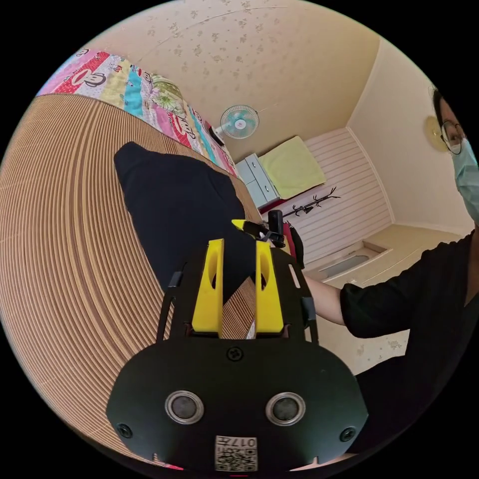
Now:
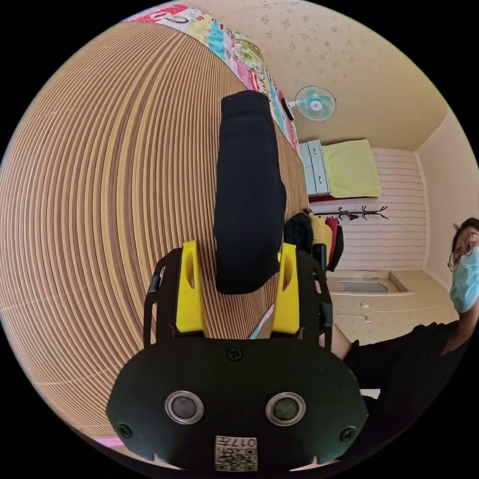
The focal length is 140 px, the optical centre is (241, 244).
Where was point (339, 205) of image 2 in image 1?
[291, 204]
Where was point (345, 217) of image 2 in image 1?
[301, 213]
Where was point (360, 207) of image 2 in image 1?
[312, 198]
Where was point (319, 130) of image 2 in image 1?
[250, 145]
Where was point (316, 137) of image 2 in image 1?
[251, 152]
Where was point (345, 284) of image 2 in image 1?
[325, 270]
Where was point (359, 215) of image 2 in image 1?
[313, 206]
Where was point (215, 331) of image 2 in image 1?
hidden
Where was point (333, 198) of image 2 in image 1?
[283, 200]
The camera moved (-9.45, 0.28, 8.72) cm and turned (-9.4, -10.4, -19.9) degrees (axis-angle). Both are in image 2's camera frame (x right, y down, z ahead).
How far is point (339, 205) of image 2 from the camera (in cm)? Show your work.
In image 1: (291, 204)
Lens distortion: too large to triangulate
Depth ≈ 233.8 cm
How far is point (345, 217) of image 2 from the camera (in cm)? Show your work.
In image 1: (301, 213)
Lens distortion: too large to triangulate
Depth ≈ 235.3 cm
